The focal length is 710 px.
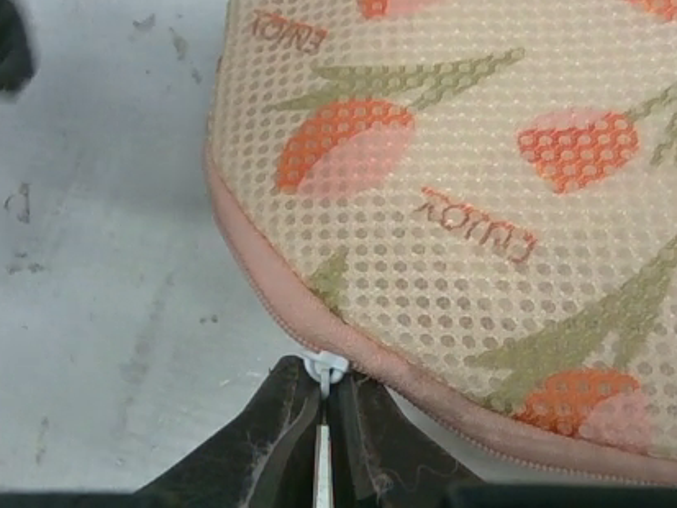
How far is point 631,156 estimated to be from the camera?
12.8 centimetres

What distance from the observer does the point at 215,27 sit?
9.02 inches

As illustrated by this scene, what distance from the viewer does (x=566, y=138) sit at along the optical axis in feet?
0.434

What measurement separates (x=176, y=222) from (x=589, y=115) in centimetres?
13.0

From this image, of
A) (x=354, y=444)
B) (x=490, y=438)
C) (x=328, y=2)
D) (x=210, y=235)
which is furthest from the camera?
(x=210, y=235)

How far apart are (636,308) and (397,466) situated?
56mm

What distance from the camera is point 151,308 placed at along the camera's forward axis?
0.705 ft

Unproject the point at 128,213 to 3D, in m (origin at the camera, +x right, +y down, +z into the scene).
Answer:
(-0.066, -0.012, 0.225)

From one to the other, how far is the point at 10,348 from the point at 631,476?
0.627ft

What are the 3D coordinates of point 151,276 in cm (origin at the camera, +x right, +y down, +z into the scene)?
(-5.7, 0.7, 21.7)

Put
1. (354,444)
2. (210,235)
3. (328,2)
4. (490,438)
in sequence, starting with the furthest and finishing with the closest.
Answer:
(210,235) → (328,2) → (490,438) → (354,444)

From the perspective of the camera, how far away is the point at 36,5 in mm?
254

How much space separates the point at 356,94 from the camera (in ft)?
0.474

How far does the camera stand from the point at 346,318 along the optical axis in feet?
0.415

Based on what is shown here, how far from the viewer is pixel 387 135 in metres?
0.139

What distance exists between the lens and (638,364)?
0.116m

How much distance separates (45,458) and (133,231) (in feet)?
0.246

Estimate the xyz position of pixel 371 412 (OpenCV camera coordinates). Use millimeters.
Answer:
(5, 24, 108)

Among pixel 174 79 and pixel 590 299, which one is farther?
pixel 174 79

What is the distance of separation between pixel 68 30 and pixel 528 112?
0.585 ft

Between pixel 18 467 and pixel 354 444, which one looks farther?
pixel 18 467

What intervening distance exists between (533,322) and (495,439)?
2.1cm
